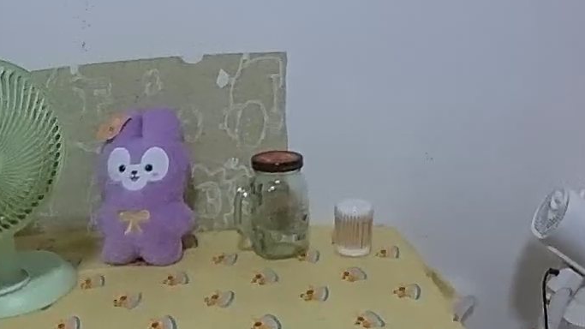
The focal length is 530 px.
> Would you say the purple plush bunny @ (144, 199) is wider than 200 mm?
no
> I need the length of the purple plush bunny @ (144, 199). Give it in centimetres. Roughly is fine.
My estimate is 23 cm.
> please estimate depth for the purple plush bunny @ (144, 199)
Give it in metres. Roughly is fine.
The camera is 0.72 m from the purple plush bunny @ (144, 199).
